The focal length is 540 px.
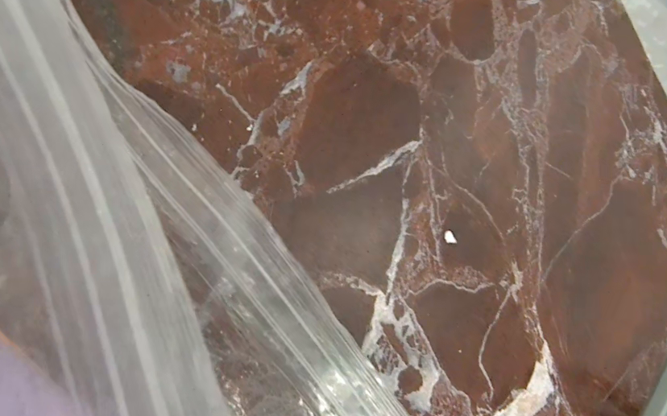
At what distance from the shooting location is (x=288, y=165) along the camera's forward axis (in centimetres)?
22.1

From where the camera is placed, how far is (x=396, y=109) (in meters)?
0.257

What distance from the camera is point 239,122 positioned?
0.683 ft

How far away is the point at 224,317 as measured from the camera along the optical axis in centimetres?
20.1

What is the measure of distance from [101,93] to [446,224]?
0.558 feet

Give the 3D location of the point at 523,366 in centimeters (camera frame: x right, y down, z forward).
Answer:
(9.4, 7.7, 30.3)

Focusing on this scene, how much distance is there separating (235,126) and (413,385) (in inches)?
5.42

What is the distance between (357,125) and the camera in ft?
0.798

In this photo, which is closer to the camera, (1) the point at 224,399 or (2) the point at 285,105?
(1) the point at 224,399

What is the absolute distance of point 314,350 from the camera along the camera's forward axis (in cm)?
22.5

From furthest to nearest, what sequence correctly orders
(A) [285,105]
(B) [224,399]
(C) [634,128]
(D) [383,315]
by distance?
(C) [634,128] > (D) [383,315] > (A) [285,105] > (B) [224,399]

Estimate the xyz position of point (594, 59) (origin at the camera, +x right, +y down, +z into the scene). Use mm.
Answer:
(147, -82, 349)

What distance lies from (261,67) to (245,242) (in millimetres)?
66

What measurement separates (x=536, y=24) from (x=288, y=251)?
7.65 inches

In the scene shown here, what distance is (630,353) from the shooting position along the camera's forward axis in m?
0.360

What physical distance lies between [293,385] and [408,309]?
2.64 inches

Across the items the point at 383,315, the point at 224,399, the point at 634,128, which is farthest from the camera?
the point at 634,128

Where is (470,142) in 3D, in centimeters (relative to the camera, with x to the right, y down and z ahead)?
(6.4, -3.1, 28.5)

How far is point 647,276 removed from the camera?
373 mm

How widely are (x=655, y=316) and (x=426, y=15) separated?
0.238 m

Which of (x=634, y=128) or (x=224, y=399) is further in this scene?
(x=634, y=128)

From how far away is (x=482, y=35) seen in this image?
29.3 cm
